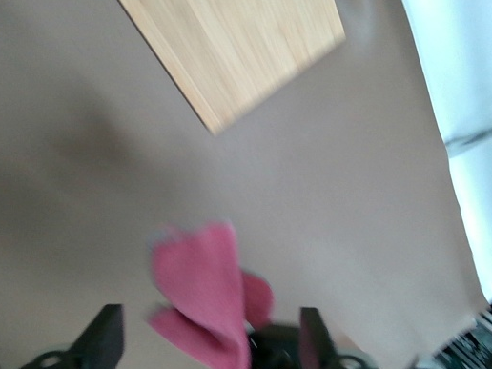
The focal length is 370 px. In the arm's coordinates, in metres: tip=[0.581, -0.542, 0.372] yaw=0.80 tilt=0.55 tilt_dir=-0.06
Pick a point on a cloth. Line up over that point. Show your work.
Cloth: at (204, 290)
Where the gripper would land: (179, 261)
Gap right in the picture ≈ 0.008 m
Gap up in the picture ≈ -0.011 m
Picture right, in the arm's axes = (cos(yaw), sin(yaw)) = (cos(0.80), sin(0.80)) = (0.697, 0.717)
Picture up, in the arm's axes = (-sin(yaw), cos(yaw)) = (-0.717, 0.697)
Move = gap right * picture right + gap up * picture up = 0.008 * (0.697, 0.717) + (-0.011) * (-0.717, 0.697) = (0.013, -0.002) m
New position = tip + move = (0.581, -0.542) + (0.013, -0.002) = (0.594, -0.544) m
Length of the move = sqrt(0.013^2 + (-0.002)^2) = 0.013 m
Lined up before the move (within 0.02 m)? 0.013 < 0.02, so yes
